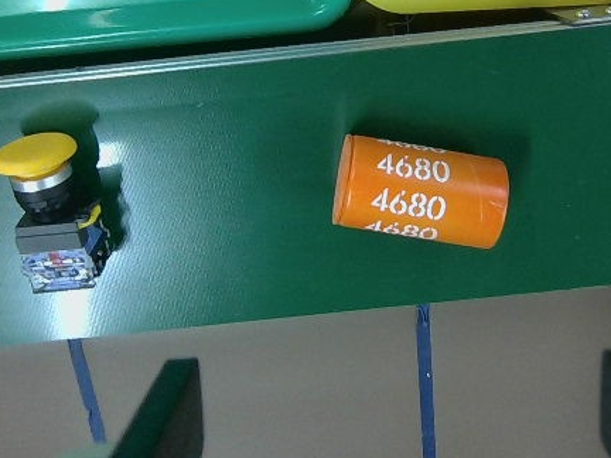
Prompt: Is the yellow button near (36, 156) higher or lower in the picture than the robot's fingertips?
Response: higher

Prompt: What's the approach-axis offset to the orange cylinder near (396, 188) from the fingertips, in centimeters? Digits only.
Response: 15.8

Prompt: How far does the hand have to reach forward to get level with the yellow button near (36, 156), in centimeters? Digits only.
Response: 16.0

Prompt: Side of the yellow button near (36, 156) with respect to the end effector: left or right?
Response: left

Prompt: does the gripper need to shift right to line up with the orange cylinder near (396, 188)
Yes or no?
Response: yes

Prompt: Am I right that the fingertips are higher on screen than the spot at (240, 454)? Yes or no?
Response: yes

